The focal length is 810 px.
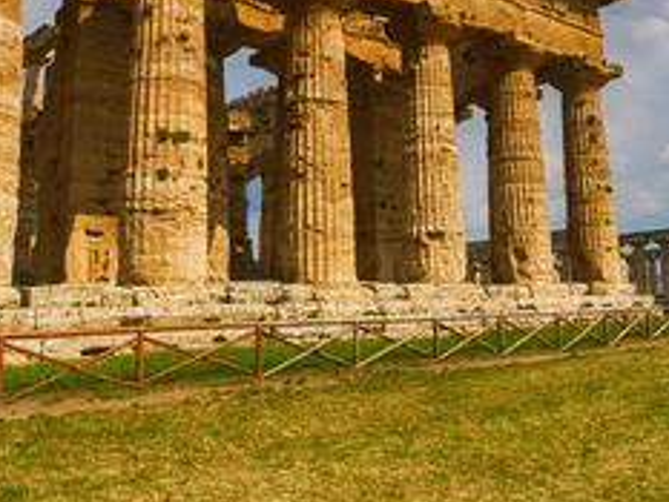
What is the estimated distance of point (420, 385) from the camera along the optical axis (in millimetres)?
11766

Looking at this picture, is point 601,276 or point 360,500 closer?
point 360,500

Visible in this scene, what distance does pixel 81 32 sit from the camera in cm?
2159

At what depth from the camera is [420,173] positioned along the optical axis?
2120cm

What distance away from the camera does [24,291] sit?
1473cm

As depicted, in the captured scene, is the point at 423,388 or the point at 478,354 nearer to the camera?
the point at 423,388

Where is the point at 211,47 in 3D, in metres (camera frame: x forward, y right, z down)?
(23.89, -3.45, -5.94)

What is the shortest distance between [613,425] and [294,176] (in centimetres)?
1117

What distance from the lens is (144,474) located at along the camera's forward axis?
25.8ft

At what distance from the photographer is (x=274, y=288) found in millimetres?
17507

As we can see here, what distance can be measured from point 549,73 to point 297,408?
18525mm

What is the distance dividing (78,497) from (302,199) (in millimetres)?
11923

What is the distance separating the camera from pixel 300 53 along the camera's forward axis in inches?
764

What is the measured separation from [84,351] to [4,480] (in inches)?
253

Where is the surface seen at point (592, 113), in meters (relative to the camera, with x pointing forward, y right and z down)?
(25.17, 8.42, -4.44)

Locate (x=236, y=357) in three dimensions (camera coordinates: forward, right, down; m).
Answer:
(14.43, -1.50, 1.69)

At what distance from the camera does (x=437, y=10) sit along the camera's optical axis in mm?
21359

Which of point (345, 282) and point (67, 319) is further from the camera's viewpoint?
point (345, 282)

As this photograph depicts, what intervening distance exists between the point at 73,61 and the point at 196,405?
539 inches

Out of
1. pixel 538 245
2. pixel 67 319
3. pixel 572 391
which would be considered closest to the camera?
pixel 572 391

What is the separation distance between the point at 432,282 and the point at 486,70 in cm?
833

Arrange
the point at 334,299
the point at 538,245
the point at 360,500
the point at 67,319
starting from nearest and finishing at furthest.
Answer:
1. the point at 360,500
2. the point at 67,319
3. the point at 334,299
4. the point at 538,245

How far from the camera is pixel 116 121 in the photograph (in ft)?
72.7
